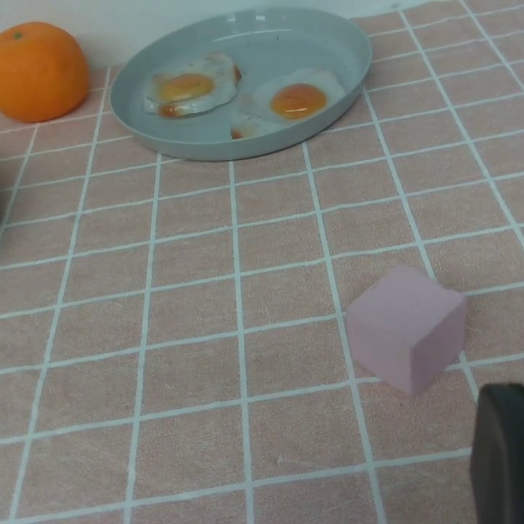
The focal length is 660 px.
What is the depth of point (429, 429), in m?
0.262
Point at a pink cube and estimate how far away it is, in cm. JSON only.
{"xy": [405, 317], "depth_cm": 25.8}
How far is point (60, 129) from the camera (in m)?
0.489
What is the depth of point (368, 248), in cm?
34.3
